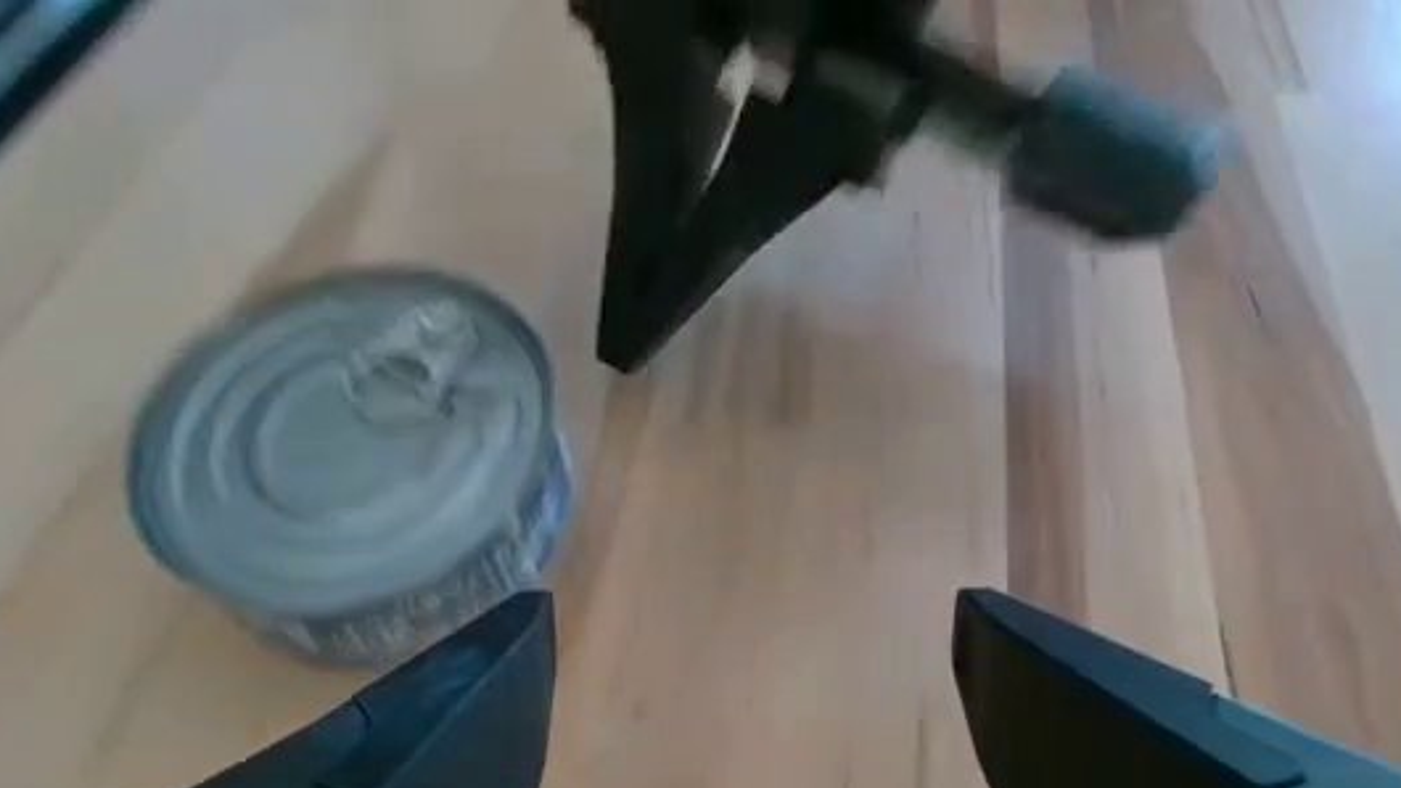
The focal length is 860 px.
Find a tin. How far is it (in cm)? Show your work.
Position in the image: (339, 464)
Endpoints: (170, 568), (549, 364)
Size in the image = sqrt((549 - 170)^2 + (568 - 364)^2) = 430 px
Physical size: about 8.3 cm
Depth = focal length * physical size / size in the image = 860 * 8.3 / 430 = 16.6 cm
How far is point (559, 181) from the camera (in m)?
0.27
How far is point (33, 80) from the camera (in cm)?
30.3
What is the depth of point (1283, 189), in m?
0.26
